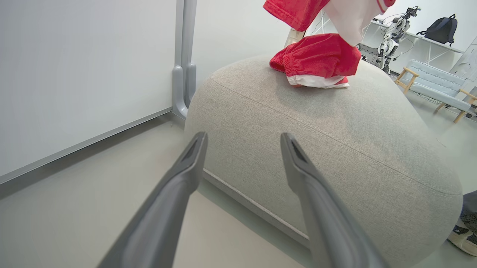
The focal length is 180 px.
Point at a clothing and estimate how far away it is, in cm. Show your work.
Location: (317, 61)
Endpoints: (270, 60), (359, 60)
Span in the image = 359 − 270 = 89 px
Real span ≈ 17.2 cm
Distance = focal length × real span / span in the image = 180 × 17.2 / 89 = 34.8 cm
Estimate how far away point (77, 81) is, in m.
0.395
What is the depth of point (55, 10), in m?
0.308
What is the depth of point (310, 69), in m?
0.331
